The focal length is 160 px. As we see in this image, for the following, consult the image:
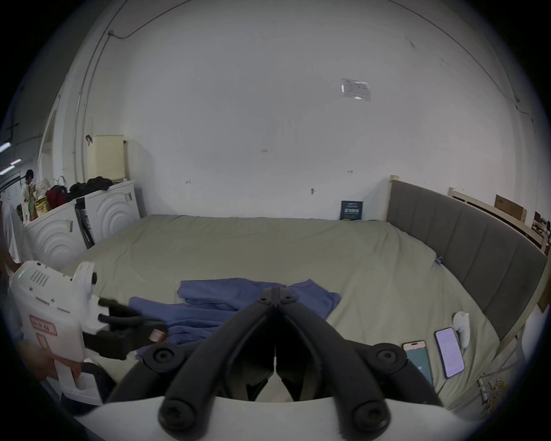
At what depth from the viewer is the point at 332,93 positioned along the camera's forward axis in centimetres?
88.4

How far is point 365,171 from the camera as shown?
1.05 m

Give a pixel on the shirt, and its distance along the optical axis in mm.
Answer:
(227, 302), 418 mm

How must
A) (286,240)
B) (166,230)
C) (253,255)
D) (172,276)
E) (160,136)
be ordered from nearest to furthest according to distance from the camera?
1. (172,276)
2. (253,255)
3. (286,240)
4. (166,230)
5. (160,136)

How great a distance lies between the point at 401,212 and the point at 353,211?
15.07 inches

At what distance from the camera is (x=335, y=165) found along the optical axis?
1.06 metres

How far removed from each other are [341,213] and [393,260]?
648 millimetres

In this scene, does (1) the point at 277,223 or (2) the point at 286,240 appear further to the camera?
(1) the point at 277,223

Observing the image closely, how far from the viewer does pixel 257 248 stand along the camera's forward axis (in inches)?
28.65

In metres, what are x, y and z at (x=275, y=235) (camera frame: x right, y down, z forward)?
(-0.003, 0.079, 0.864)

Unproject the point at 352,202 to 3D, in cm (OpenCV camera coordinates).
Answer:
(57.6, -13.4, 113.6)

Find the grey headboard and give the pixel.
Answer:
[465, 239]

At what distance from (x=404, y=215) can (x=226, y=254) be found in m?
1.03

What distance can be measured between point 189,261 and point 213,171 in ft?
2.57

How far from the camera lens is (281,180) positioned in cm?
113.8

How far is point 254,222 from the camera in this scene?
105.5 centimetres

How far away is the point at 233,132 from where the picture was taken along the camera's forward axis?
1050 millimetres

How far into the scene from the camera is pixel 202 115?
1014 mm

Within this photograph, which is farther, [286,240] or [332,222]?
[332,222]
